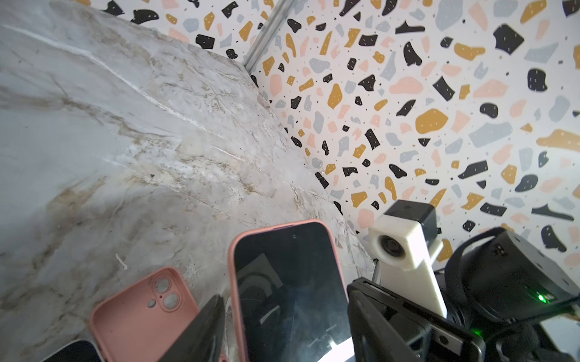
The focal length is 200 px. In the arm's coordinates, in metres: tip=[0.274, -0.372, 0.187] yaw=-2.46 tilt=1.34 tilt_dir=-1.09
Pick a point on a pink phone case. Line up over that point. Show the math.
Pink phone case: at (136, 331)
Where the gripper would land: (249, 323)
Offset right in the image ≈ -0.030 m
Offset up in the image ≈ 0.018 m, ignoring height (the point only appears below the landing spot because of the viewpoint)
Image right, in the arm's axes = (cos(yaw), sin(yaw)) = (cos(-2.46), sin(-2.46)) = (-0.777, -0.630)
Image up, in the arm's axes = (-sin(yaw), cos(yaw)) = (0.630, -0.777)
Move = offset right · image right + offset up · image up = -0.030 · (-0.777, -0.630) + 0.018 · (0.630, -0.777) = (0.035, 0.005) m
New position = tip + move = (0.274, -0.372) + (0.035, 0.005) = (0.309, -0.367) m
Distance to move = √(0.035² + 0.005²) = 0.035 m
Lined up before the move (within 0.02 m)? 0.035 ≥ 0.02, so no
